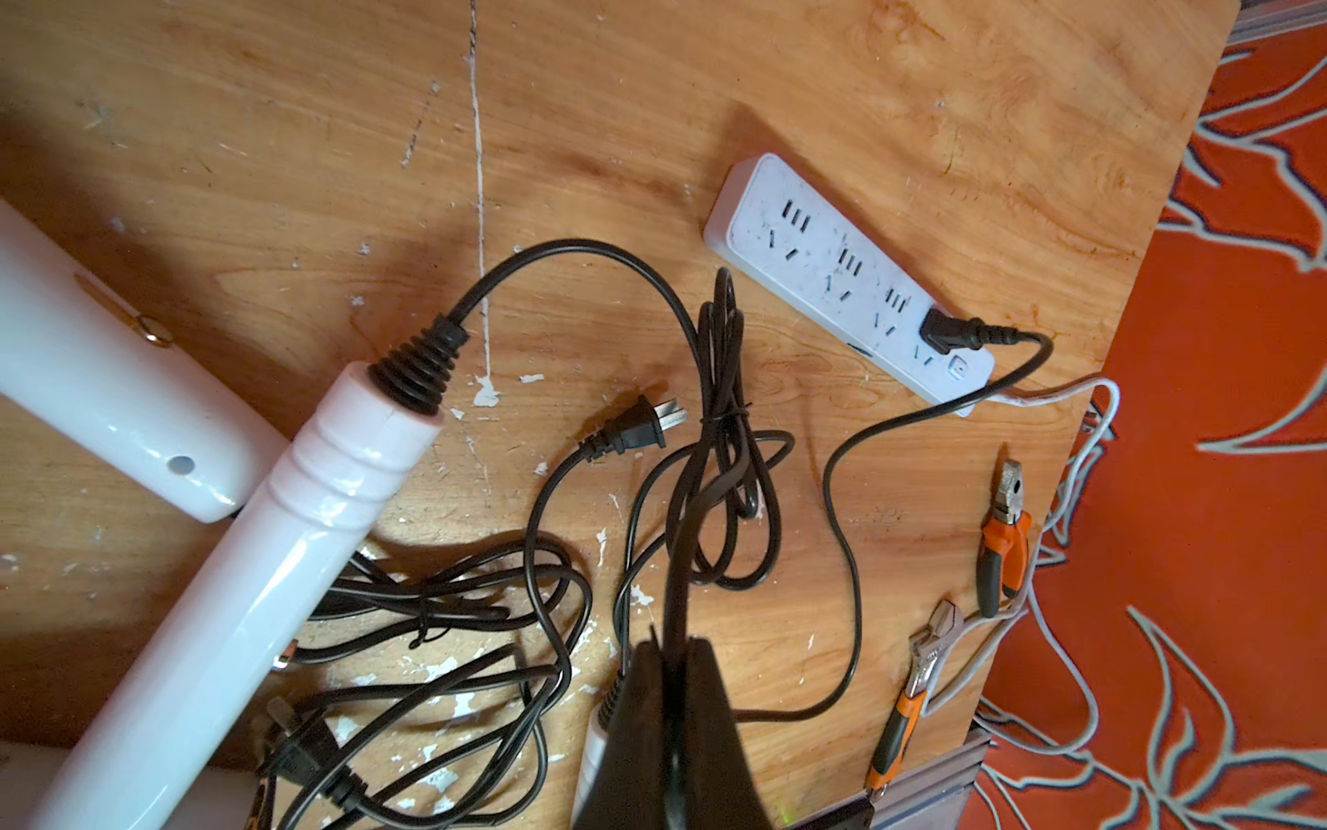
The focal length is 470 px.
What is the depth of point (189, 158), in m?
0.15
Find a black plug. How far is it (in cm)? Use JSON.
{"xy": [947, 333], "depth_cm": 26.8}
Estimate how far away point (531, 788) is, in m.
0.26
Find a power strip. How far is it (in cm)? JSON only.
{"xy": [776, 229], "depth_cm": 21.9}
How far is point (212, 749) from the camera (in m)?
0.15
